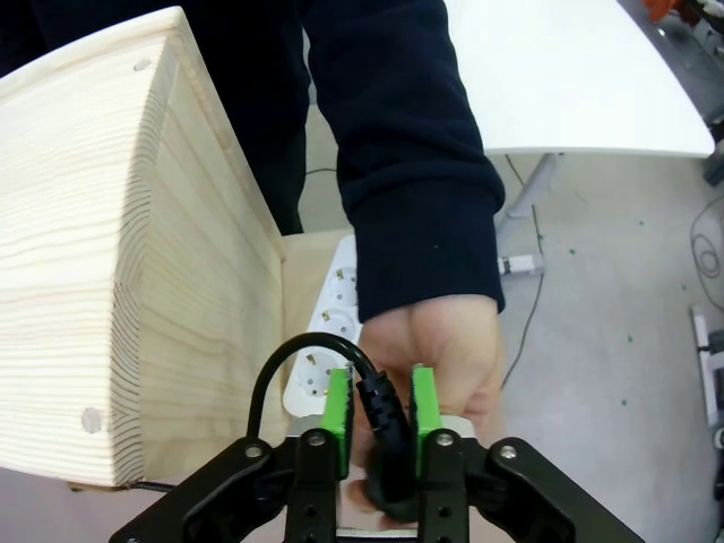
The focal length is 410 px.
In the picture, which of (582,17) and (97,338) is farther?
(582,17)

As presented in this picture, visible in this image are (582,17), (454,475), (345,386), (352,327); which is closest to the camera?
(454,475)

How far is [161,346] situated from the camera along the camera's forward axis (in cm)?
13.7

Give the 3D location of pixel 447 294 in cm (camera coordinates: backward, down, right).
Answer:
(-20.1, 0.7, 4.2)

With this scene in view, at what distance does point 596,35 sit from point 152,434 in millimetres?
968

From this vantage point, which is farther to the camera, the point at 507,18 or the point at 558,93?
the point at 507,18

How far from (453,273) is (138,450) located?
0.531ft

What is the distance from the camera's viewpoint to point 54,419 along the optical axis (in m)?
0.096

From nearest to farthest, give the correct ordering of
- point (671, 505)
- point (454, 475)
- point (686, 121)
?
point (454, 475) → point (686, 121) → point (671, 505)

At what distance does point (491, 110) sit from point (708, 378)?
1.569 meters

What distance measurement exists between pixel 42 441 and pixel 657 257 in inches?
75.95

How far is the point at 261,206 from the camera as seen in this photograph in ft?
1.096

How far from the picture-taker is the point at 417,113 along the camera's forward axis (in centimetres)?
22.2

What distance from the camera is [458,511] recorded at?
0.076 m

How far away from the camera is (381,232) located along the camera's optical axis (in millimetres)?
223

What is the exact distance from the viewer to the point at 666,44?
208.2 cm

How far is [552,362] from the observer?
4.306ft

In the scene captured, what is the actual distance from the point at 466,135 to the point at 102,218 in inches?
7.64

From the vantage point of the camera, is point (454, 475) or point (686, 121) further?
point (686, 121)

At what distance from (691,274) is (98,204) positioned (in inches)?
80.19

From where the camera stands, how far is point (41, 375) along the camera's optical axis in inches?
3.94

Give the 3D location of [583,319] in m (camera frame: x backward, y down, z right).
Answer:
(-1.359, 0.144, 0.813)

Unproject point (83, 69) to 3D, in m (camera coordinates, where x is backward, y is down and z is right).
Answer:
(-0.141, -0.099, -0.131)
